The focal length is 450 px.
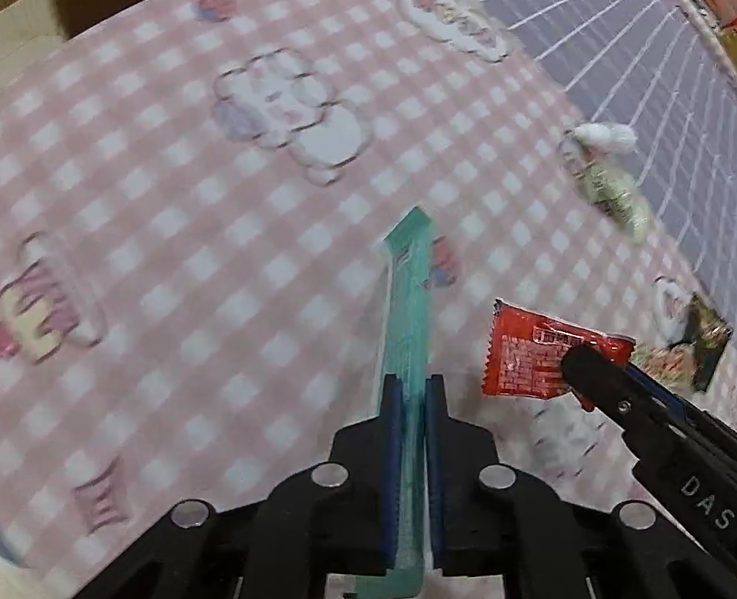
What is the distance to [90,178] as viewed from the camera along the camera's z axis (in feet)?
0.55

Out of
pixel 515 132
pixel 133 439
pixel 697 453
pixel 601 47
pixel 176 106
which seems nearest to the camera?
pixel 697 453

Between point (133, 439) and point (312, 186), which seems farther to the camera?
point (312, 186)

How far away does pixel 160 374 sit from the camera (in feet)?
0.55

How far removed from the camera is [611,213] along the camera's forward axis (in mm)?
300

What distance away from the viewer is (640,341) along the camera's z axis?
282 mm

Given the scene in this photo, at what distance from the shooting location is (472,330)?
0.23m

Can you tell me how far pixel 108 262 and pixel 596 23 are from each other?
50.4 cm

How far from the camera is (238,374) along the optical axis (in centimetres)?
17.9

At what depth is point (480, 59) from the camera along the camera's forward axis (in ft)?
0.92

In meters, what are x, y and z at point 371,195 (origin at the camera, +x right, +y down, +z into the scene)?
(0.001, -0.052, 0.222)

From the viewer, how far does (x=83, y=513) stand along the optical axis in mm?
139

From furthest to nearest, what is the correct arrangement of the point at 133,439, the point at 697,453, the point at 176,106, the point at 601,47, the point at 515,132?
1. the point at 601,47
2. the point at 515,132
3. the point at 176,106
4. the point at 133,439
5. the point at 697,453

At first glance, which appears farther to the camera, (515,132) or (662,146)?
(662,146)

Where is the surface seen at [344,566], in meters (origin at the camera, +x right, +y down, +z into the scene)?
(-0.005, 0.046, 0.068)

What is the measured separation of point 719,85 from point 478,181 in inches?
27.34

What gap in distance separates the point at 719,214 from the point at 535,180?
0.32 metres

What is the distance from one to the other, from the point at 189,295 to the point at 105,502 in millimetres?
95

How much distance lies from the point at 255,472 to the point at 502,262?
0.17 metres

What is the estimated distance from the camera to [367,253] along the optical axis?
21.4 centimetres

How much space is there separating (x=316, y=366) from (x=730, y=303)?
17.17 inches

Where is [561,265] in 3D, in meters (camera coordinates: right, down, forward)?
(0.120, -0.021, 0.264)

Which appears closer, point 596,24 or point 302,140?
point 302,140
